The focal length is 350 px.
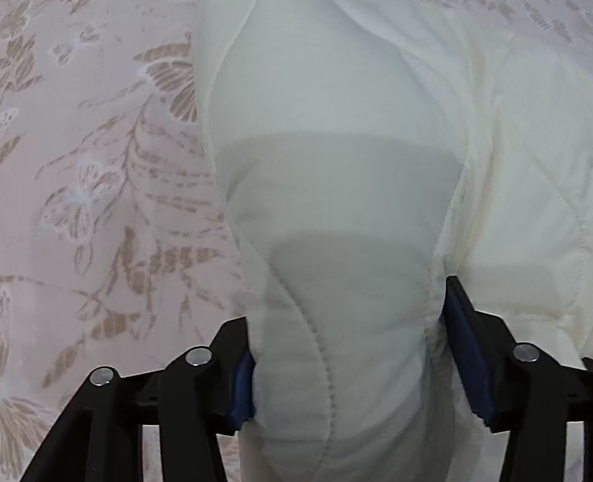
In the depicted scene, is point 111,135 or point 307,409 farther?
point 111,135

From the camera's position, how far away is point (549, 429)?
1.87 inches

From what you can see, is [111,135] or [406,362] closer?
[406,362]

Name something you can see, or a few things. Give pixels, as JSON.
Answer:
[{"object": "floral bedspread", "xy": [47, 145]}]

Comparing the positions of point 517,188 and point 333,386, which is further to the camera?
point 517,188

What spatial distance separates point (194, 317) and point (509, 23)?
53.8cm

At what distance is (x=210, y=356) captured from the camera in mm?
86

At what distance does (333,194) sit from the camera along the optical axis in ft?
0.32

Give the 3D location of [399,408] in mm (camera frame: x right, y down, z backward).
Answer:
(27, 49, -91)

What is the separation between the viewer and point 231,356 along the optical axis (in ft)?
0.29

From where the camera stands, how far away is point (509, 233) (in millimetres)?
152

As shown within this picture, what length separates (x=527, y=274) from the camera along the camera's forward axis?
0.15 meters

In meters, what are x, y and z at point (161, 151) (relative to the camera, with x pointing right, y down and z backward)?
(-0.104, -0.063, -0.246)

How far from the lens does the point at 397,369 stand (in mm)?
93

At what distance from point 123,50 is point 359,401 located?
354 millimetres

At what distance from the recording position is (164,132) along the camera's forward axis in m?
0.25

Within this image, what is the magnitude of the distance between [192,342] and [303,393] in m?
0.13
